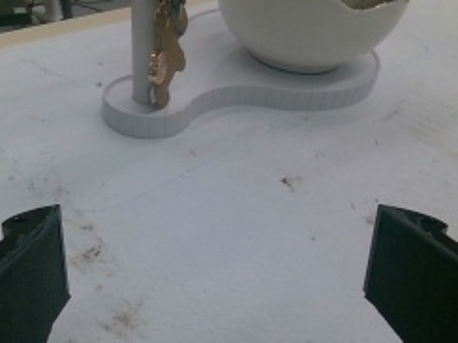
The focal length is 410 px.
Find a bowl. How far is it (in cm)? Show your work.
Location: (305, 34)
Endpoints: (235, 36), (385, 36)
Apparent span = 385 - 235 = 150 px
True span ~ 10.3 cm
Distance from the camera = focal length * true span / apparent span = 410 * 10.3 / 150 = 28.2 cm
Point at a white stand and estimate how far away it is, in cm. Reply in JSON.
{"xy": [222, 79], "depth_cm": 29.0}
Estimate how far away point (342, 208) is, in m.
0.224
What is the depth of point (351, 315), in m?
0.176
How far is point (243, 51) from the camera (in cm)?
32.7
